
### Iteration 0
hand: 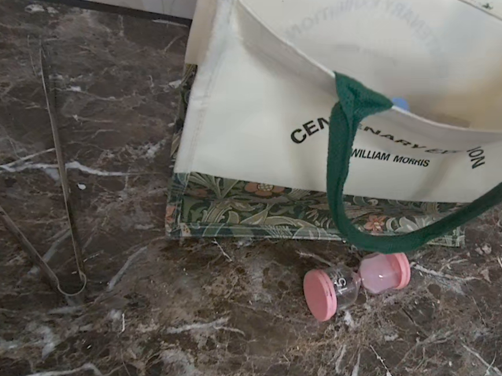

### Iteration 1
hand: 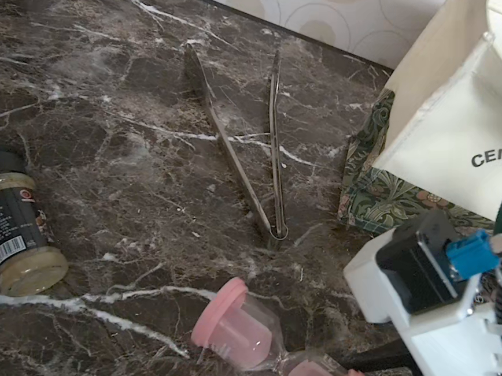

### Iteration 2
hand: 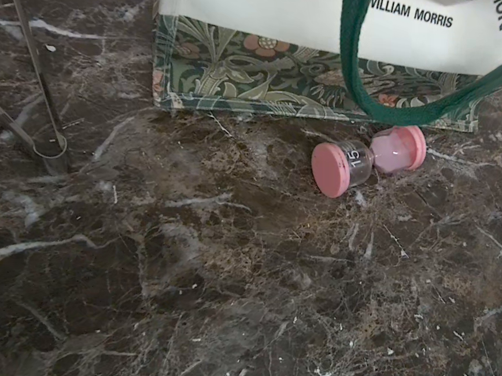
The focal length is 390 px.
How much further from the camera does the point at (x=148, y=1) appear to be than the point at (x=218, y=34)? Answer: 95mm
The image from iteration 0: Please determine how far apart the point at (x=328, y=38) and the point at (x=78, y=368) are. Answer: 317mm
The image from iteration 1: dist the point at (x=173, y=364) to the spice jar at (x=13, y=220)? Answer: 148mm
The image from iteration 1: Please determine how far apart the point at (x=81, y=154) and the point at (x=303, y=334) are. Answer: 250mm
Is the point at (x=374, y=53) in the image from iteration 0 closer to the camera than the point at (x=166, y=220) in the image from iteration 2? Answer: no
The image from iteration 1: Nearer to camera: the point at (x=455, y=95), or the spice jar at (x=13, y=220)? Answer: the point at (x=455, y=95)
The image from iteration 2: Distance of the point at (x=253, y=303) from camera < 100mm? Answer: no
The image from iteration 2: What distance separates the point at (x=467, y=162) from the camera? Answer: 383mm
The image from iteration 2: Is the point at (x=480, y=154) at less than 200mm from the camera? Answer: no
